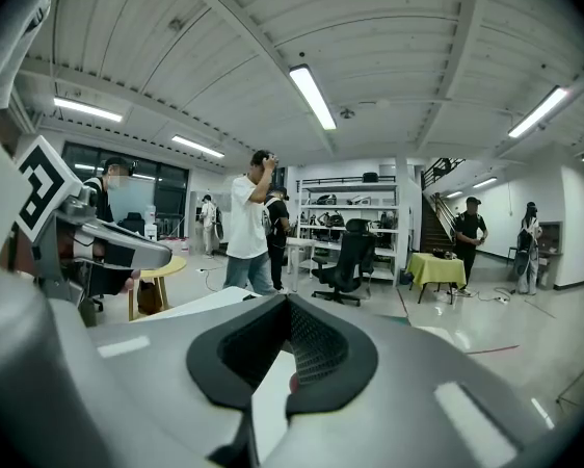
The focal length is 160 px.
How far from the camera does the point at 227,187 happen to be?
5207 millimetres

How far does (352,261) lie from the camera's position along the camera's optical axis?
171.9cm

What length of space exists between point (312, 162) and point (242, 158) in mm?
2066

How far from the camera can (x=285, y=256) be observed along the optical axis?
402.4 centimetres

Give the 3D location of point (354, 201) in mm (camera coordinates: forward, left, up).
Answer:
(2882, -1223, 623)

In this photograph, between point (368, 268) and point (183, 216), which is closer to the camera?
point (368, 268)

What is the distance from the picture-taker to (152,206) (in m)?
2.995

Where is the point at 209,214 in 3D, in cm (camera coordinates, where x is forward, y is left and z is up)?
(377.6, 215.2, 47.8)

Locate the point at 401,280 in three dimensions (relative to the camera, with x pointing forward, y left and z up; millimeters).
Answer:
(2686, -2133, -934)

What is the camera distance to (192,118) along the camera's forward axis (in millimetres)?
2106

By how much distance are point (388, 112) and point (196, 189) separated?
5115 millimetres

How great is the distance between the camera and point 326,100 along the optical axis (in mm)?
1827

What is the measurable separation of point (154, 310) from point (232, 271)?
75.5 cm

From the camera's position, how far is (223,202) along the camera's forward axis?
480.2 cm

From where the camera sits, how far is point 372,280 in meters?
2.920

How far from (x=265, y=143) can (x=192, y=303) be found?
3670 millimetres

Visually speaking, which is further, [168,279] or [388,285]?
[388,285]

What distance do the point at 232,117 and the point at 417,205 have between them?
5351mm

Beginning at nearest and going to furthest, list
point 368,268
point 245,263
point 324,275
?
point 245,263, point 324,275, point 368,268

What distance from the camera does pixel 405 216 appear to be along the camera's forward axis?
2742 mm

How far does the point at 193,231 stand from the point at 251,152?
2679 millimetres

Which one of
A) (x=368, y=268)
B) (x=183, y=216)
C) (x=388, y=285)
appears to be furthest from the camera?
(x=183, y=216)

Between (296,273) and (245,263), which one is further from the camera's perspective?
(296,273)
